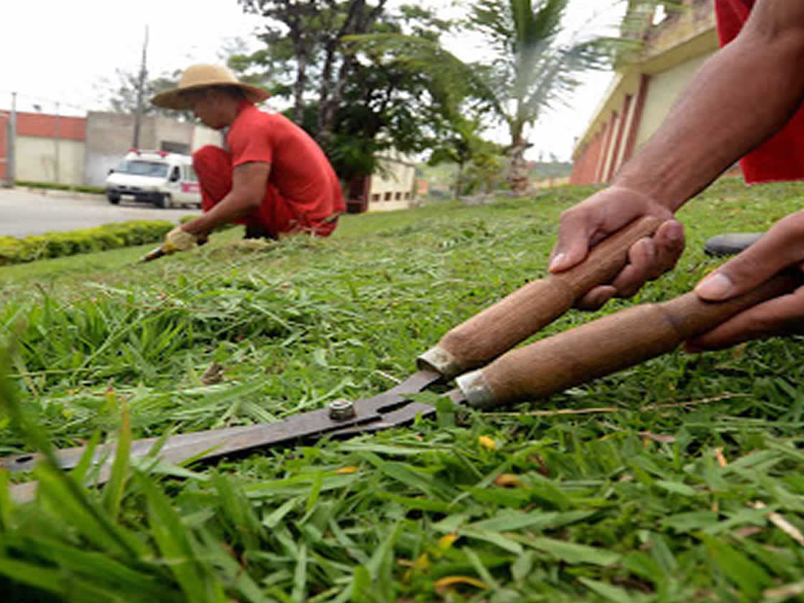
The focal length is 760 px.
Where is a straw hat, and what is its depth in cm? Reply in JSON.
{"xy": [204, 81], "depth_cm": 279.9}
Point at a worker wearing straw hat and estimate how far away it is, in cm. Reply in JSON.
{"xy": [253, 163], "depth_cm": 269.8}
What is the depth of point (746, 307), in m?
0.95
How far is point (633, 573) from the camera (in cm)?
77.3
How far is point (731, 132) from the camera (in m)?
1.19
